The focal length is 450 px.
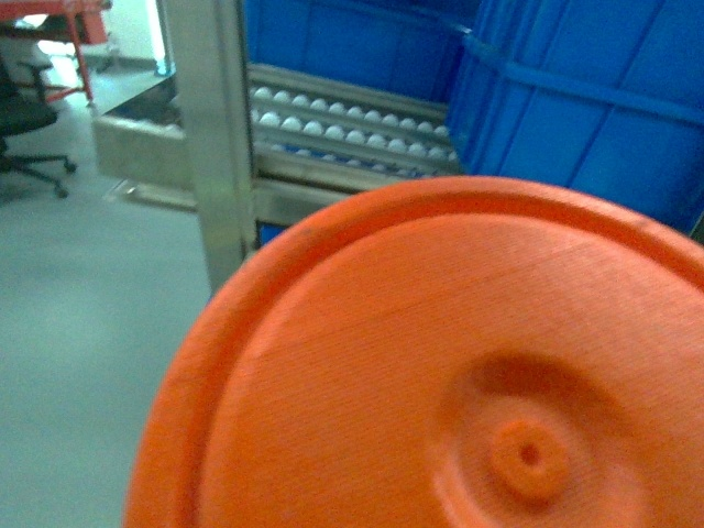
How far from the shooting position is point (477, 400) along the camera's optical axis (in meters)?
0.082

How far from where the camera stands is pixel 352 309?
0.286 ft

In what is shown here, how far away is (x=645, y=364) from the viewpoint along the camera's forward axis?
81mm

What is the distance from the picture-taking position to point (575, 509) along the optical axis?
73 millimetres

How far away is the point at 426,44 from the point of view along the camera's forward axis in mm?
946

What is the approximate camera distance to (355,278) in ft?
0.298

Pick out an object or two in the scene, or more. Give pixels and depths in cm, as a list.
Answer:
- capacitor (462,374): 8.2 cm

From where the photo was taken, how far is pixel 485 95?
62.2 cm

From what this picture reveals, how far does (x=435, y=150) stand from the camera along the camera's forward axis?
792 mm

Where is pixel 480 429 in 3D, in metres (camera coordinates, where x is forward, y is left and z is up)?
(0.079, -0.021, -0.028)

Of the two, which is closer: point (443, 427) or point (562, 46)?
point (443, 427)

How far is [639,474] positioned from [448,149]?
0.794 m

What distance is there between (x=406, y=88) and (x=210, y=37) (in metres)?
0.668

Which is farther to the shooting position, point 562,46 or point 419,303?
point 562,46

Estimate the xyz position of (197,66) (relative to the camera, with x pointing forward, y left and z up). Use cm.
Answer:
(42.6, 15.8, 20.0)

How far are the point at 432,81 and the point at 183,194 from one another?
2.197 feet

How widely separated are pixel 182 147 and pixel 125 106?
4.81 inches
